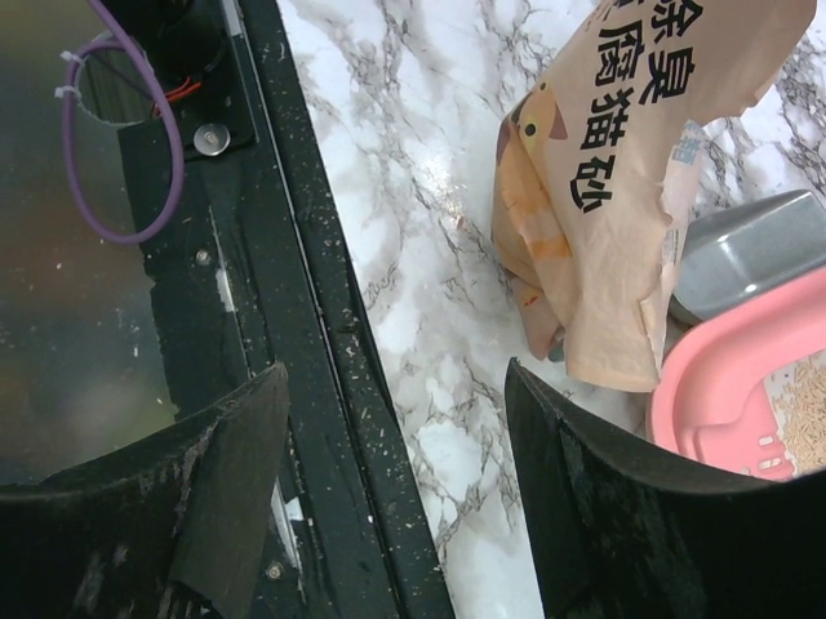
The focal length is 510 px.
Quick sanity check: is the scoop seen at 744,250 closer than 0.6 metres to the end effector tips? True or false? true
